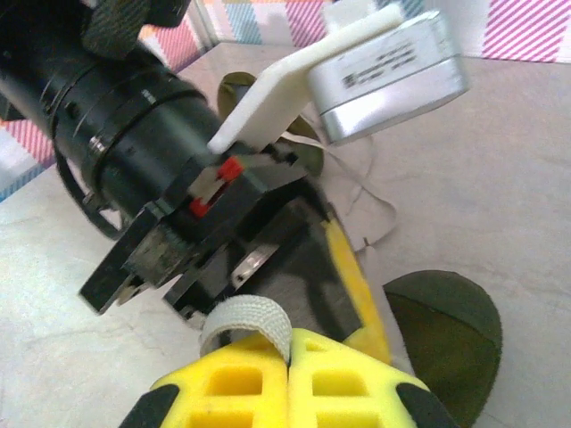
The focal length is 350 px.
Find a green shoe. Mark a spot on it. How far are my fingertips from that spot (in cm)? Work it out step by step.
Where the fingertips would meet: at (286, 347), depth ≈ 9.3 cm
Green shoe: at (447, 316), depth ≈ 23.6 cm
Forward = object depth - fingertip depth = 23.6 - 9.3 = 14.3 cm
Right of the fingertips ≈ 11.1 cm
Down from the fingertips ≈ 3.4 cm
Total distance = √(forward² + right² + down²) = √(14.3² + 11.1² + 3.4²) = 18.4 cm
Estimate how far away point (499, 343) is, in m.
0.223
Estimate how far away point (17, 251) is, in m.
0.481
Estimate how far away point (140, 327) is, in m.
0.343
